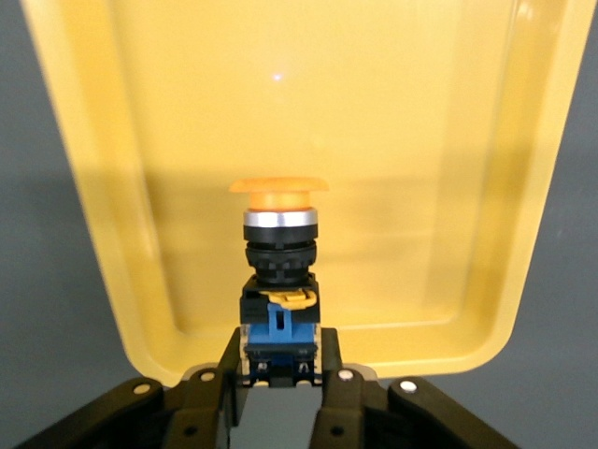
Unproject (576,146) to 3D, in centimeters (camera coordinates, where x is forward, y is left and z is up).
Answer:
(23.0, -17.7, 5.1)

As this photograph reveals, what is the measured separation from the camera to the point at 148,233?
0.755 ft

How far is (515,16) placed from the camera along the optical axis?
0.647ft

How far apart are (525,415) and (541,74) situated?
0.985 ft

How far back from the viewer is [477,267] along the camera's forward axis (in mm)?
255

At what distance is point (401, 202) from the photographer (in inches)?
9.36

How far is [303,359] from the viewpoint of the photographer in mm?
125

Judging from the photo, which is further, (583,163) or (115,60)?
(583,163)

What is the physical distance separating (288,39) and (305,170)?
0.074 meters

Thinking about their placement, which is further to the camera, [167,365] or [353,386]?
[167,365]

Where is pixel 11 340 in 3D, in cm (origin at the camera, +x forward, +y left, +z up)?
(26.8, 21.7, -8.5)

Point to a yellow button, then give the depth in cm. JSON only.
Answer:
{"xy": [277, 271], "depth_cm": 12.4}

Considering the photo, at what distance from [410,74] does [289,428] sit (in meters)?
0.300

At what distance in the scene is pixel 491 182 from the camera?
233 mm

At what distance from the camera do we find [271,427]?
0.318 meters

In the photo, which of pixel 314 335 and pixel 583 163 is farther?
pixel 583 163

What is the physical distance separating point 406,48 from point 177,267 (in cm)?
19.9

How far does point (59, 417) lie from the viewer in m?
0.302
